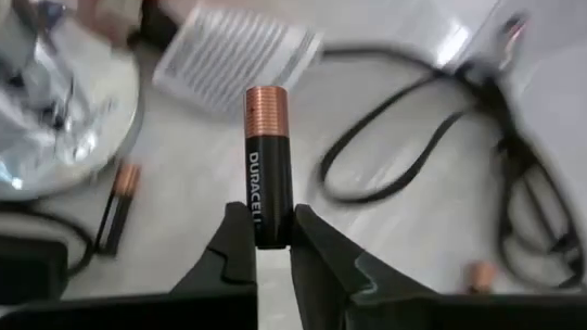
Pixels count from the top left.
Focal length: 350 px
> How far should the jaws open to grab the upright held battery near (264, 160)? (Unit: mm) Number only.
13
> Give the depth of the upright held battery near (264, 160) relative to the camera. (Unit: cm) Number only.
10.2
